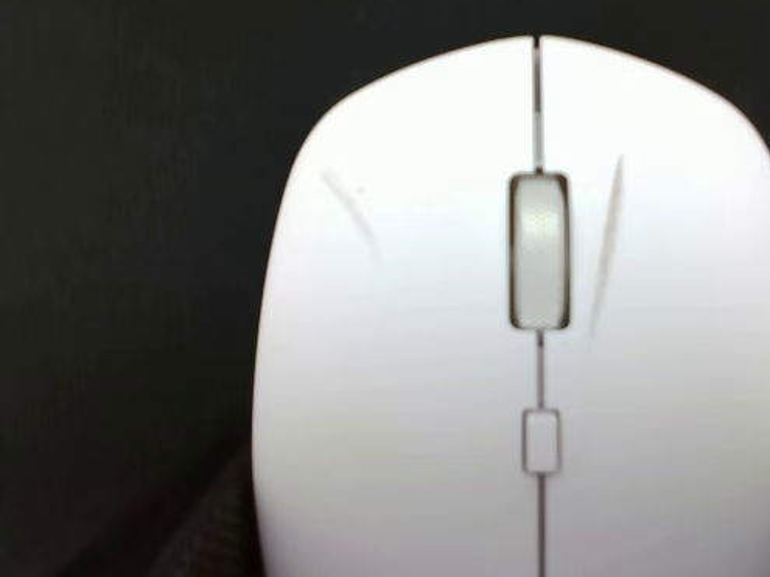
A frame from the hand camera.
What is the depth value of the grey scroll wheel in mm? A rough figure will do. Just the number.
99
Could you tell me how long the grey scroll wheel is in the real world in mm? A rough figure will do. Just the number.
16
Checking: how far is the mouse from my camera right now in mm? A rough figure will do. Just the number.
98
